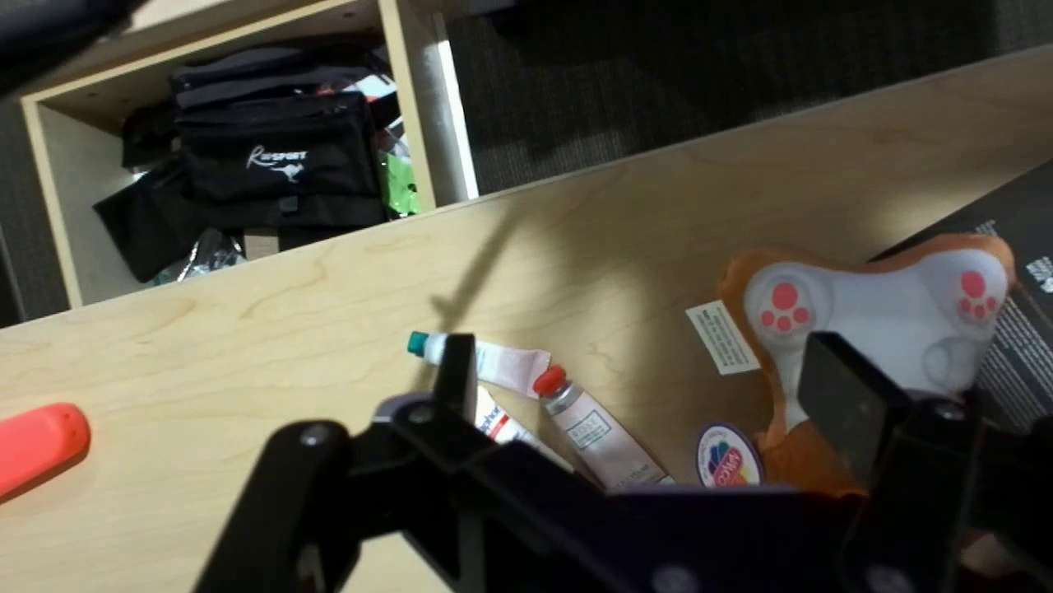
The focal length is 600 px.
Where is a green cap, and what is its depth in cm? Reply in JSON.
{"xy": [418, 336], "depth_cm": 29.7}
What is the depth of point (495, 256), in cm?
29.9
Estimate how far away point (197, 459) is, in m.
0.345
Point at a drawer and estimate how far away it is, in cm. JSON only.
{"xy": [78, 109], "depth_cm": 51.5}
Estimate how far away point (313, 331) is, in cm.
32.2
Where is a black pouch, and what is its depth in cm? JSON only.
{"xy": [280, 153], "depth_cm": 49.0}
